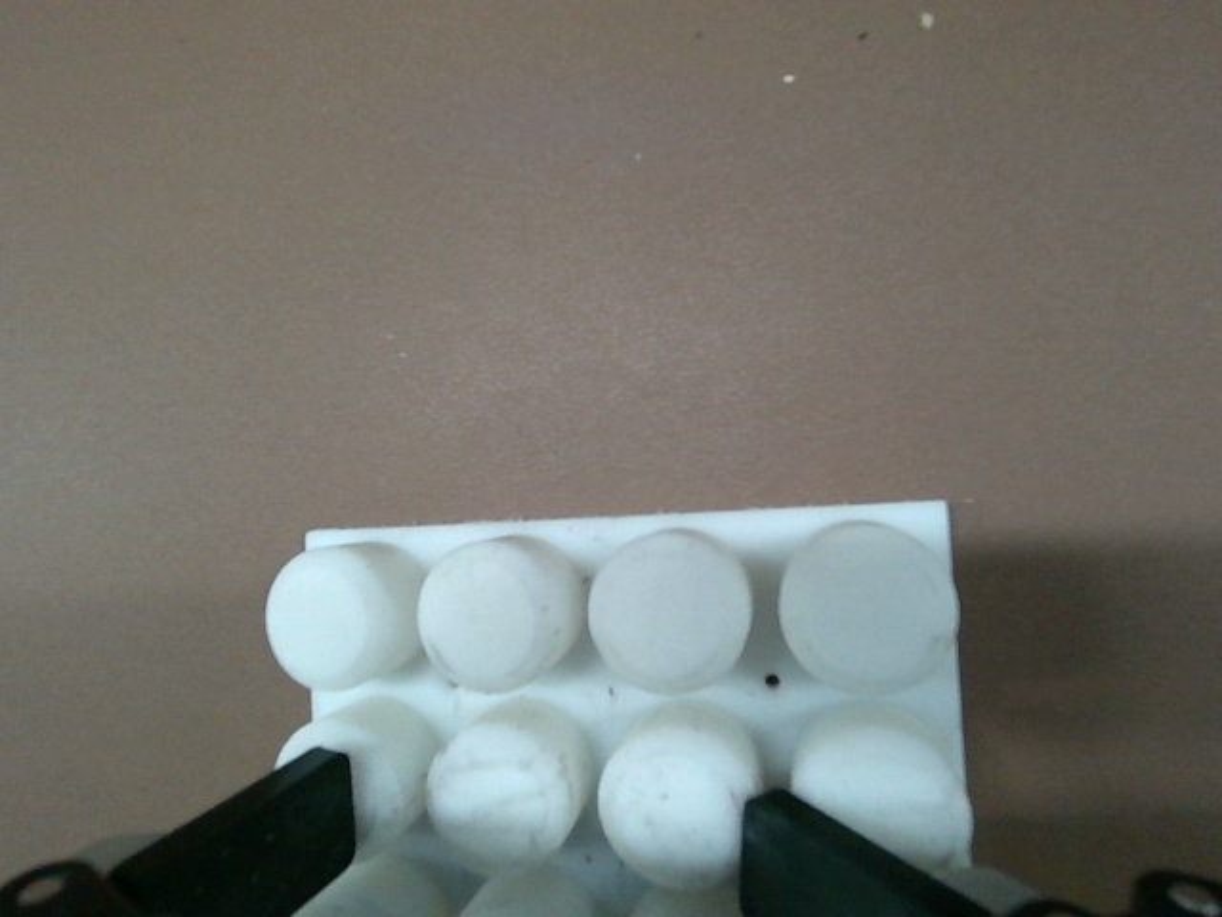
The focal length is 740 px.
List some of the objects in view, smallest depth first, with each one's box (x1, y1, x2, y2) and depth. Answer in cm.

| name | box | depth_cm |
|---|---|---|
| white pegged foam block | [779, 522, 959, 692] | 10.9 |
| white pegged foam block | [598, 701, 764, 888] | 11.2 |
| white pegged foam block | [590, 529, 752, 693] | 11.4 |
| white pegged foam block | [428, 699, 594, 873] | 11.9 |
| white pegged foam block | [418, 537, 584, 693] | 12.1 |
| white pegged foam block | [265, 544, 424, 690] | 12.8 |
| white pegged foam block | [277, 697, 439, 858] | 12.8 |

